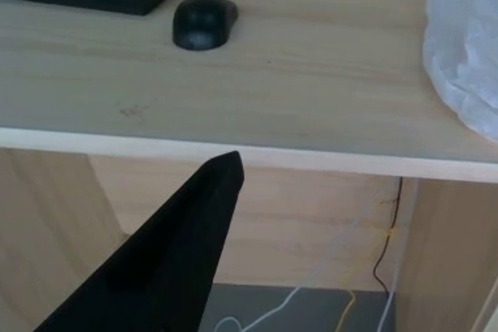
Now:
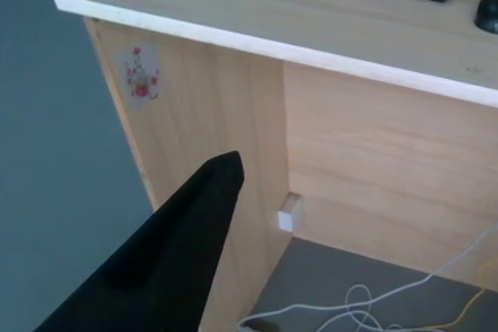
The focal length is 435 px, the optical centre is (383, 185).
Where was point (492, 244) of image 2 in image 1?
[354, 248]
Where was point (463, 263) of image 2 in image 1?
[332, 271]
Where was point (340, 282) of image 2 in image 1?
[204, 318]
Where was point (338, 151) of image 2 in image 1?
[158, 182]
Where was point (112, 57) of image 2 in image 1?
out of view
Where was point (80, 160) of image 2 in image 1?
out of view
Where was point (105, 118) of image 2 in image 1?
out of view
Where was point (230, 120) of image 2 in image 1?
out of view
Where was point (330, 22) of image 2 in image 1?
out of view
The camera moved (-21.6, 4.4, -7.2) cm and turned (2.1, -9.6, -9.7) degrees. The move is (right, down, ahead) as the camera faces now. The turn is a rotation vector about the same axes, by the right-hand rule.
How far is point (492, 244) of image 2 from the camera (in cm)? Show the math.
In image 1: (354, 248)
Lens distortion: small
Corrected for the turn = (354, 248) rotated by (-2.1, 9.6, 9.7) degrees = (415, 265)
Shift in x = 415 − 492 = -77 px
Pixels from centre = 415 − 383 = 32 px
Depth = (focal length × move right − pixels from centre × move ahead) / shift = (435 × (-21.6) − 32 × (-7.2)) / (-77) = (-9396 − (-230.4)) / (-77) = -9165.6 / (-77) = 119.0 cm
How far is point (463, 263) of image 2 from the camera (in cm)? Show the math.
In image 1: (332, 271)
Lens distortion: small
Corrected for the turn = (332, 271) rotated by (-2.1, 9.6, 9.7) degrees = (390, 283)
Shift in x = 390 − 463 = -73 px
Pixels from centre = 390 − 383 = 7 px
Depth = (focal length × move right − pixels from centre × move ahead) / shift = (435 × (-21.6) − 7 × (-7.2)) / (-73) = (-9396 − (-50.4)) / (-73) = -9345.6 / (-73) = 128.0 cm
